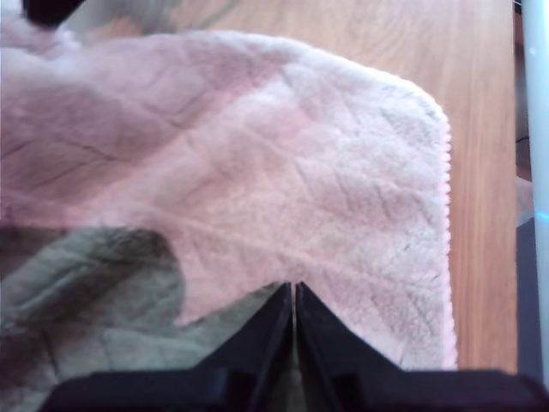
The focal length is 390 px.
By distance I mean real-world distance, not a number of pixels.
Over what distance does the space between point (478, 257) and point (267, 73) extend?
0.411 feet

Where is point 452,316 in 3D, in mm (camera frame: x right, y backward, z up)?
(69, -156, -42)

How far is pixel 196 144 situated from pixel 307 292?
0.075 metres

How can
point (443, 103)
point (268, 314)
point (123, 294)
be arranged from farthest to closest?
1. point (443, 103)
2. point (123, 294)
3. point (268, 314)

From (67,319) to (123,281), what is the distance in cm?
1.9

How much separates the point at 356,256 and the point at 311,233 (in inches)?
0.79

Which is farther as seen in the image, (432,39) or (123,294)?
(432,39)

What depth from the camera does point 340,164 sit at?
0.560ft

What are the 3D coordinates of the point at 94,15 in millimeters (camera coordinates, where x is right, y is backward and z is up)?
(-81, -169, 84)

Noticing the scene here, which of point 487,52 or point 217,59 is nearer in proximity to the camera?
point 217,59

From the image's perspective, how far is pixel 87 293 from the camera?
12.4cm

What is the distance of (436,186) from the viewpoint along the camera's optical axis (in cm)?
17.9

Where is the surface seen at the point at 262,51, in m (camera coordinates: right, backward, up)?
(-0.008, -0.185, 0.076)

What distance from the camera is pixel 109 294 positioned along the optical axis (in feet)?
0.415

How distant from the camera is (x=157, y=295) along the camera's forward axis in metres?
0.130

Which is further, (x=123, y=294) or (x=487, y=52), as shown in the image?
(x=487, y=52)

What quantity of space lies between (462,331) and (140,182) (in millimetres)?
137

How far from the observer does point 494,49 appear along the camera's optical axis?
0.228 metres

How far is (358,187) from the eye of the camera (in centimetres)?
16.8

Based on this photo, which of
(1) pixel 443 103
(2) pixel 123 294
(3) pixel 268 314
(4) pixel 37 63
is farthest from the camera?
(1) pixel 443 103

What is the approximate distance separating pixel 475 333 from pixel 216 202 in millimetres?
115

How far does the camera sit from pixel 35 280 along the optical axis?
0.396 ft

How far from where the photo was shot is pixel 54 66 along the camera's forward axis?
0.151 m
